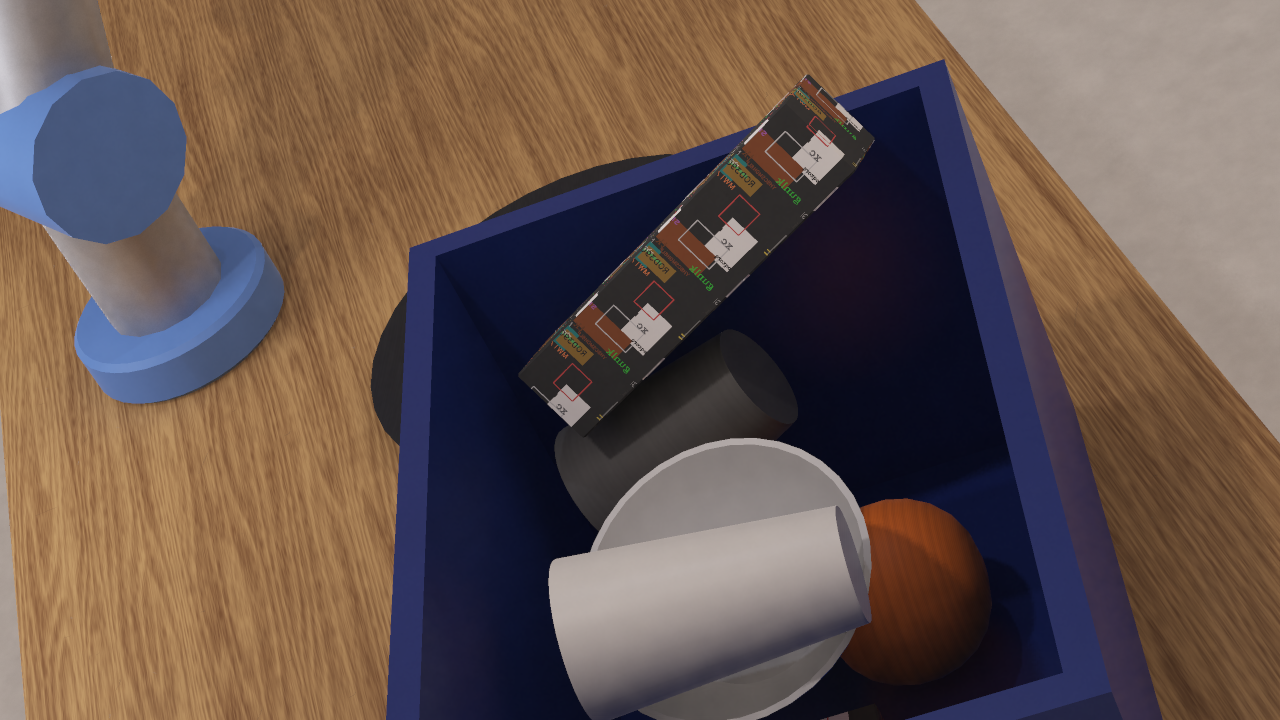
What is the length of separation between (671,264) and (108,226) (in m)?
0.514

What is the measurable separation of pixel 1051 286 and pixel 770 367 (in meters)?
0.228

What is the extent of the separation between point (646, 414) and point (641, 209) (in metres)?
0.093

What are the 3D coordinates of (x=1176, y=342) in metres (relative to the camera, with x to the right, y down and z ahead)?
(0.268, -0.009, 1.210)

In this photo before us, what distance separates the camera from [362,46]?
5.767 feet

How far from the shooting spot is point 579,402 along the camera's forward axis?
3.534 feet

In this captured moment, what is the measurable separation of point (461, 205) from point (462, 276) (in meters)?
0.438

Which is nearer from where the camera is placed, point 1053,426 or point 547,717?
point 1053,426

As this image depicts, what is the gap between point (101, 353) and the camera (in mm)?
1518

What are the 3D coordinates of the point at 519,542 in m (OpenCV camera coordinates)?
(-0.054, 0.082, 1.092)

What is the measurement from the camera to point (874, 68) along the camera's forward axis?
1488 millimetres

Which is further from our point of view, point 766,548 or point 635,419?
point 635,419

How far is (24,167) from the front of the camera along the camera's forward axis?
140.1cm

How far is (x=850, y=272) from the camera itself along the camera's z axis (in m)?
1.128

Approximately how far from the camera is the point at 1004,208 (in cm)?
134.0

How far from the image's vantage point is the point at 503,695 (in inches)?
39.24

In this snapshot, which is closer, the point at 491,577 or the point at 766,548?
the point at 766,548

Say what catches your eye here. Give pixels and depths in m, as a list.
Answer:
- box (698, 255): 1.038 m
